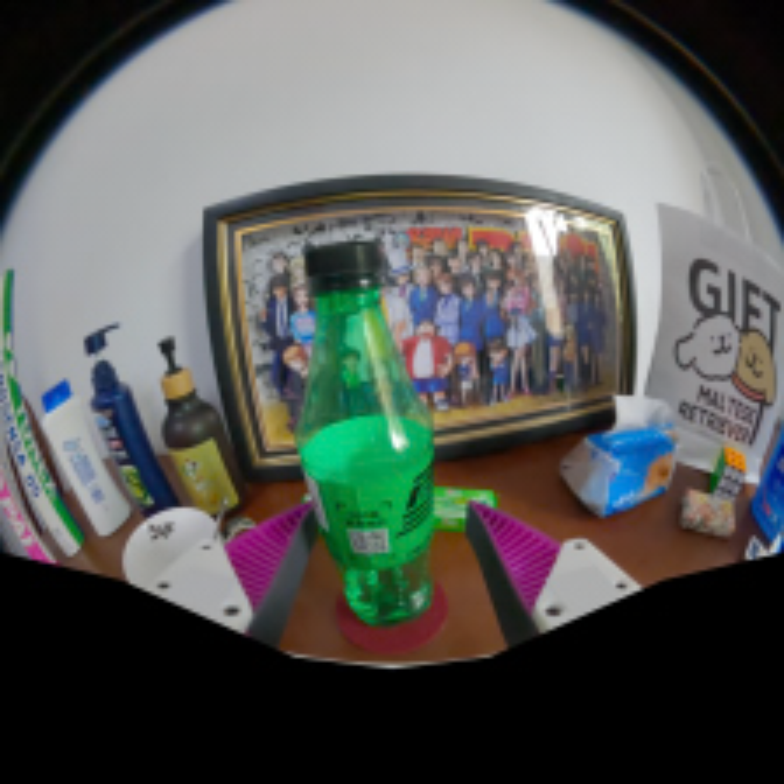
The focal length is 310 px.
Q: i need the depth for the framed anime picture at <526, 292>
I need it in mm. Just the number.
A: 358
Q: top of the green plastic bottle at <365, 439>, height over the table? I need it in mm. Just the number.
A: 247
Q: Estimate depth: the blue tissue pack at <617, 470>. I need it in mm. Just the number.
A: 235
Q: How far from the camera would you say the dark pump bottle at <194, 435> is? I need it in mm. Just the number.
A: 258
